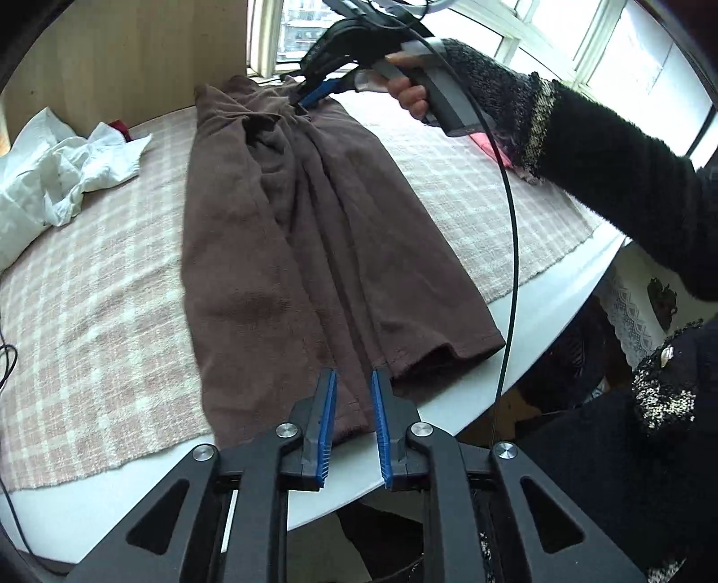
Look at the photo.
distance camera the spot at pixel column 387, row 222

~281 millimeters

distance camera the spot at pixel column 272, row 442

~71 millimeters

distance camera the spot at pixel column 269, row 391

~190 millimeters

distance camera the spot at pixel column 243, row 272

~223 millimeters

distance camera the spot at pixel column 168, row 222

~267 millimeters

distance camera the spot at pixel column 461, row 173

~422 millimeters

